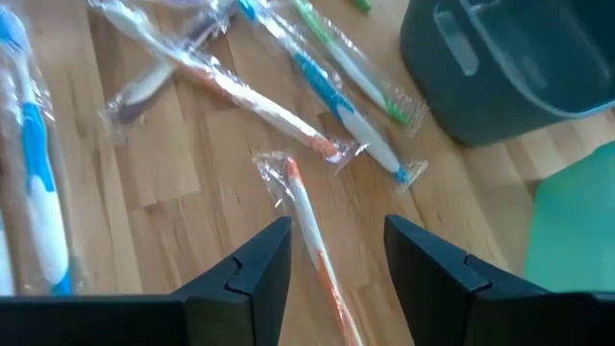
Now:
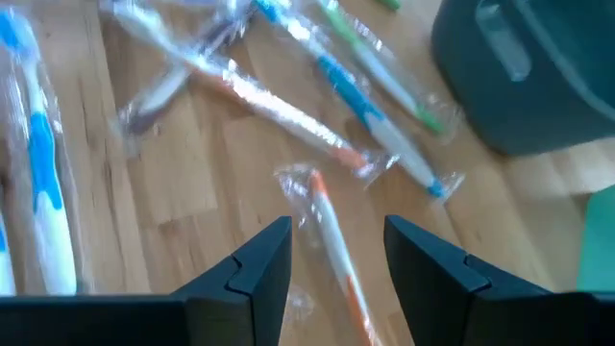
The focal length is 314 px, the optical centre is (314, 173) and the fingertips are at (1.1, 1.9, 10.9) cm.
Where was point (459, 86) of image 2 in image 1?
[424, 82]
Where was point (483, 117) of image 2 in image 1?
[446, 111]
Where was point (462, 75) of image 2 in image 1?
[425, 72]
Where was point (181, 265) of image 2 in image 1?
[165, 242]
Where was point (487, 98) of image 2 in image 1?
[446, 93]
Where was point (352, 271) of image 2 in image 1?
[322, 247]
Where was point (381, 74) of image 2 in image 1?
[353, 71]
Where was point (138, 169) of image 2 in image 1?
[126, 155]
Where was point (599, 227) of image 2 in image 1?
[548, 209]
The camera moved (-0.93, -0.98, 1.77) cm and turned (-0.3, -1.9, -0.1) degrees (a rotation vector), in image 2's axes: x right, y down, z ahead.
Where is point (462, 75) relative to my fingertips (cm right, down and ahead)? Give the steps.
Same point in image 1: (425, 72)
Lens distortion: small
Without the rotation = (425, 72) rotated by (0.3, 1.9, 0.1) degrees = (437, 69)
Parallax in x = 437 - 462 = -25 px
Pixels from centre = 437 - 314 = 123 px
Depth = (focal length * move right - pixels from centre * move ahead) / parallax = (314 * (-0.93) - 123 * 1.77) / (-25) = (-292.02 - 217.71) / (-25) = -509.73 / (-25) = 20.4 cm
Right of the camera = (x - centre x) * depth / focal length = (462 - 314) * 20.4 / 314 = 9.6 cm
Down from the camera = (y - centre y) * depth / focal length = (75 - 173) * 20.4 / 314 = -6.4 cm
Offset = (right, down, depth) - fingertips = (9.6, -6.4, 20.4) - (1.1, 1.9, 10.9) = (8.5, -8.3, 9.5) cm
If I closed now, would that point be between the fingertips? no
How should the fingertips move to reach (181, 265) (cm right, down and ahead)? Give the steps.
Same point in image 1: (165, 242)
Lens distortion: small
Without the rotation = (165, 242) rotated by (0.3, 1.9, 0.1) degrees = (178, 239)
Parallax in y = 239 - 265 = -26 px
Pixels from centre = 239 - 173 = 66 px
Depth = (focal length * move down - pixels from centre * move ahead) / parallax = (314 * (-0.98) - 66 * 1.77) / (-26) = (-307.72 - 116.82) / (-26) = -424.54 / (-26) = 16.3 cm
Right of the camera = (x - centre x) * depth / focal length = (181 - 314) * 16.3 / 314 = -6.9 cm
Down from the camera = (y - centre y) * depth / focal length = (265 - 173) * 16.3 / 314 = 4.8 cm
Offset = (right, down, depth) - fingertips = (-6.9, 4.8, 16.3) - (1.1, 1.9, 10.9) = (-8.0, 2.9, 5.4) cm
If I closed now, would that point be between the fingertips? no
